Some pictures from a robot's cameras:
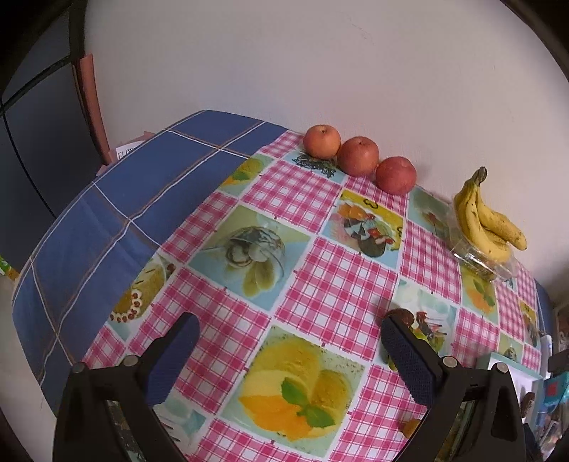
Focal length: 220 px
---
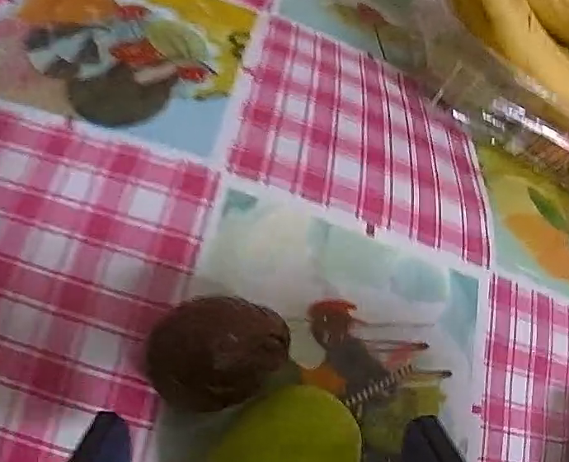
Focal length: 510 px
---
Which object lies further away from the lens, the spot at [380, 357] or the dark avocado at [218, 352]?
spot at [380, 357]
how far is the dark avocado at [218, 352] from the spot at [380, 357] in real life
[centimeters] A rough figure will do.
7
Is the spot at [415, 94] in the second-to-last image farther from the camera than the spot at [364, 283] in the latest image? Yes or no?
yes
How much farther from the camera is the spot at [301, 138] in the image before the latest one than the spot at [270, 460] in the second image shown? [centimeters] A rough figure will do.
33
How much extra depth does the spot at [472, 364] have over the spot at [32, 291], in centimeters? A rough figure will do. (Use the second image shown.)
5
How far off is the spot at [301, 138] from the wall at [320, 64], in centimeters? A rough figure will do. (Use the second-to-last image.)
18
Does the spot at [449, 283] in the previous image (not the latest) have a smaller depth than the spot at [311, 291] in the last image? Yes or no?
no
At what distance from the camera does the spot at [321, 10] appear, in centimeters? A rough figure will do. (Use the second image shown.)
29
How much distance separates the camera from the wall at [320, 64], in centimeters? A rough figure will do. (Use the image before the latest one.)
32
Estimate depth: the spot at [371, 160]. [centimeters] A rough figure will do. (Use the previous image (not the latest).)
35
